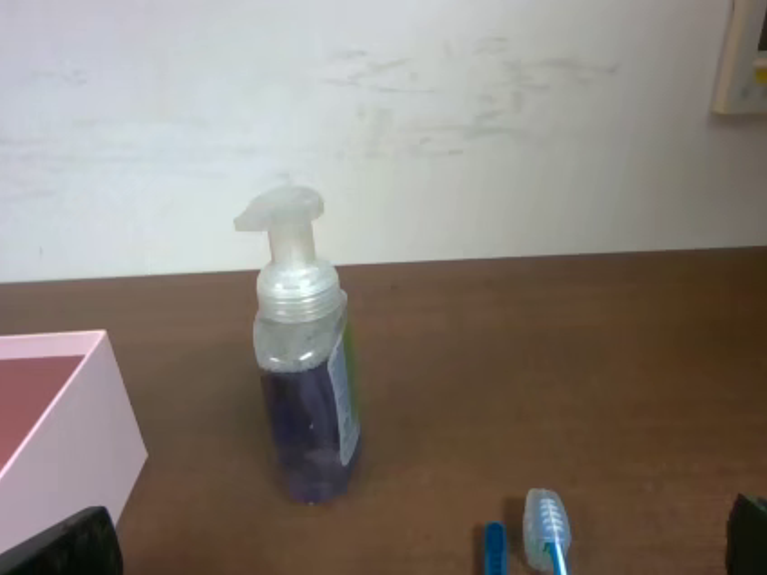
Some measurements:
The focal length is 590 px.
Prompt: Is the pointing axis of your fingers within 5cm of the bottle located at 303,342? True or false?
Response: False.

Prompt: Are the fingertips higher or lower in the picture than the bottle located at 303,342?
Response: Lower.

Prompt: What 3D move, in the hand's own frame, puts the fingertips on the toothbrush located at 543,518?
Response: Right 7.0cm, down 13.6cm, forward 15.2cm.

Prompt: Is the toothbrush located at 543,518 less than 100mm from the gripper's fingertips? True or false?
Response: False.

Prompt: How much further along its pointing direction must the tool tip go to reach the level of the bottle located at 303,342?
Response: 18.4cm.

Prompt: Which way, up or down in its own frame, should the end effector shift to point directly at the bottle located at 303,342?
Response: Down.

